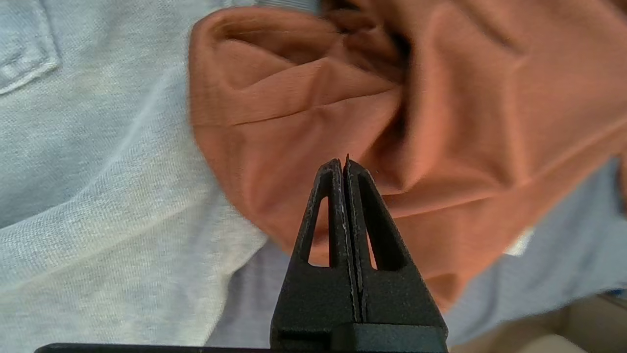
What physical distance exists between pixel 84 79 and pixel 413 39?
15.6 centimetres

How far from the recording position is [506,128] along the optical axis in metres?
0.170

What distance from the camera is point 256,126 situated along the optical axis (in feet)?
0.478

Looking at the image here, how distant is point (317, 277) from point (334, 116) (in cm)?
8.9

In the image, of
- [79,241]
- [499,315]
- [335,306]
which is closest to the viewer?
[335,306]

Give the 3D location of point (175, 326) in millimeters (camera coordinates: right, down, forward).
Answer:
(-78, 82, 177)

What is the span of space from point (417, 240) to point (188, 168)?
0.444 feet

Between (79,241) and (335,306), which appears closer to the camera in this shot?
(335,306)

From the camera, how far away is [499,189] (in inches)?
7.17

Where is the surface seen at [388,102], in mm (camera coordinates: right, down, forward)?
(36, -37, 152)

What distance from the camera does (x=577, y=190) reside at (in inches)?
11.01

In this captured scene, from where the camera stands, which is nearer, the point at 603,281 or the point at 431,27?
the point at 431,27

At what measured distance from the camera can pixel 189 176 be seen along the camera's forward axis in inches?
6.41

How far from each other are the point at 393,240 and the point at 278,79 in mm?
91

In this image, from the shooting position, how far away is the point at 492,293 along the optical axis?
0.281 m

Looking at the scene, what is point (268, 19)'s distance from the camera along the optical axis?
14.7cm

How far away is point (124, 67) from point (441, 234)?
0.193 m

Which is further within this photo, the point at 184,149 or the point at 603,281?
the point at 603,281

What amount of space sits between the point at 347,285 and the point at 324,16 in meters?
0.137

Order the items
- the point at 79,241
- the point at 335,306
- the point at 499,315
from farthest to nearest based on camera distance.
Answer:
the point at 499,315, the point at 79,241, the point at 335,306

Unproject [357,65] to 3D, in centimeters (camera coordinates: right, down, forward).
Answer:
(2.3, -5.9, 16.1)

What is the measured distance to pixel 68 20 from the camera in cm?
14.1

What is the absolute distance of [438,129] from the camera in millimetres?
168
